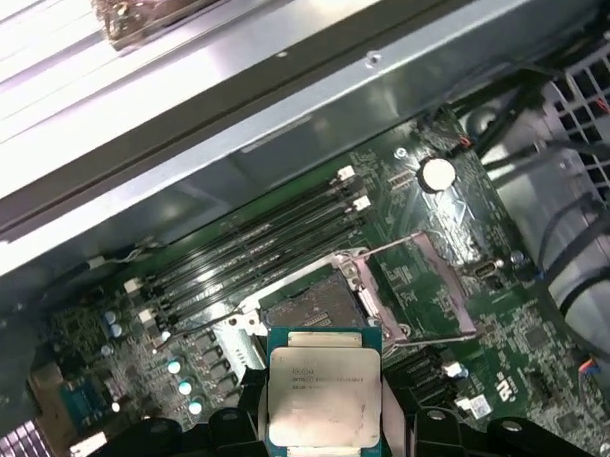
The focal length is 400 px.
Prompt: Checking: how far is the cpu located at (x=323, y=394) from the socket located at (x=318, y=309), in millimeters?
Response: 103 millimeters

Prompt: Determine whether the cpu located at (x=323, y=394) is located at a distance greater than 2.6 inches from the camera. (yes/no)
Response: yes

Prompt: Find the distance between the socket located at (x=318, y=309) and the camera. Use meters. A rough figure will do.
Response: 0.25 meters

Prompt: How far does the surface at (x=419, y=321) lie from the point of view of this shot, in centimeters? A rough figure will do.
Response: 26 centimeters

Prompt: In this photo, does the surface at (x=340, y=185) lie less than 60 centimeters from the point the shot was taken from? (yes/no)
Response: yes

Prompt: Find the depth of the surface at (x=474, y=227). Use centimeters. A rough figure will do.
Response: 26 centimeters

